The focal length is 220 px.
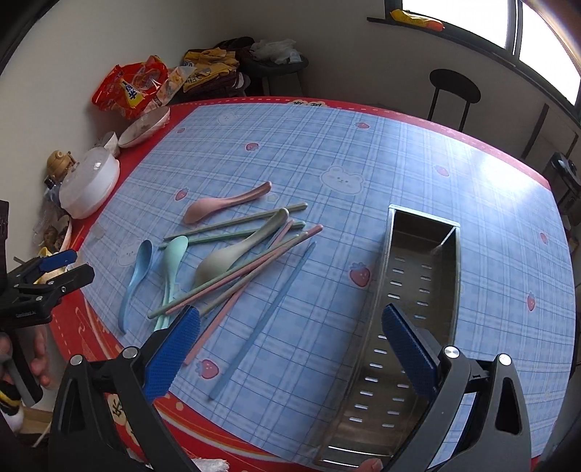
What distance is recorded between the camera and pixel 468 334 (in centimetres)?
18.4

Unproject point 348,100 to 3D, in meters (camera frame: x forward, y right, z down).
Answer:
(1.023, 0.326, -0.776)

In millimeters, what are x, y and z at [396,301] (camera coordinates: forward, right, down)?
(224, 120, 67)

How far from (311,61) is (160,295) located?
4.073 feet

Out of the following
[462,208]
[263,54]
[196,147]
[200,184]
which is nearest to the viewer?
[462,208]

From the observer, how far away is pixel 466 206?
0.268m

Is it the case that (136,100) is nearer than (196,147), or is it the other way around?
(196,147)

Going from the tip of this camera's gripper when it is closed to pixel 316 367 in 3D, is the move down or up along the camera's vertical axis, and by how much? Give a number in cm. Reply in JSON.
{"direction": "down", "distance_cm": 9.4}

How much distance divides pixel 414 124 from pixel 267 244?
0.412 metres

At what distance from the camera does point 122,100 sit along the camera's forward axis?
1.482 ft

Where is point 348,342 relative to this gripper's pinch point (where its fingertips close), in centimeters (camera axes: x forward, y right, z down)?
(8.3, 6.1, 7.0)

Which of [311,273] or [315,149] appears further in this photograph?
[315,149]

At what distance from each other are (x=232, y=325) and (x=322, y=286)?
4.42 inches

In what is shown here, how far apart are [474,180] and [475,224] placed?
109mm

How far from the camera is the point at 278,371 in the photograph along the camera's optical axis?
20.7 cm

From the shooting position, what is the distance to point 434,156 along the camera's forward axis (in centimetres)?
32.8

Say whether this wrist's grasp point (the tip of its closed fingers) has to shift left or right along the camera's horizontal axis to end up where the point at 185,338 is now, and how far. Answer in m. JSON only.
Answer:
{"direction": "left", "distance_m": 0.052}

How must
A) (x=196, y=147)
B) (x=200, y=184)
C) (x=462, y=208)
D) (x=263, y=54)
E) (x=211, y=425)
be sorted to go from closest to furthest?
(x=211, y=425), (x=462, y=208), (x=200, y=184), (x=196, y=147), (x=263, y=54)

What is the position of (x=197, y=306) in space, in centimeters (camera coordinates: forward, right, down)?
(25.5, -11.5, 8.2)

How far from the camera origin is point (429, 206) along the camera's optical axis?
278 millimetres

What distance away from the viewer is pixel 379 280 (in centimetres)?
20.1

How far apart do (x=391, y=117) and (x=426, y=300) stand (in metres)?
0.395

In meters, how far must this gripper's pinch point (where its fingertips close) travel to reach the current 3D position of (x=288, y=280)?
0.126

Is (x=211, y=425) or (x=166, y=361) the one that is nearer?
(x=166, y=361)

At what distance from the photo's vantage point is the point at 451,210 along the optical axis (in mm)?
270

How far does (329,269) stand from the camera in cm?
25.7

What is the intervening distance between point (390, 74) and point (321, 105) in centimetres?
74.5
